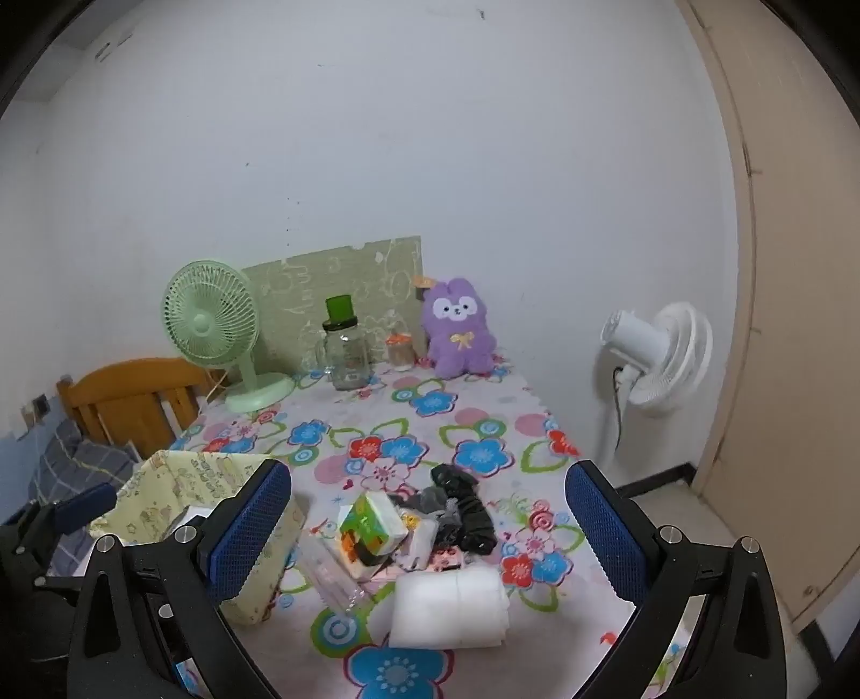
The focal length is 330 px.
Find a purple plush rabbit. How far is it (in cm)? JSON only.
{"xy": [455, 314], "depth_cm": 66.1}
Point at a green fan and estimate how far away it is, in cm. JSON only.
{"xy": [210, 314], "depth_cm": 49.6}
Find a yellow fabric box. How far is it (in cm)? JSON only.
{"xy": [171, 482], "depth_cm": 31.2}
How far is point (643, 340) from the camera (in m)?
0.619
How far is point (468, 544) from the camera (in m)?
0.272
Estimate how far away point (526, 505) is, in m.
0.326
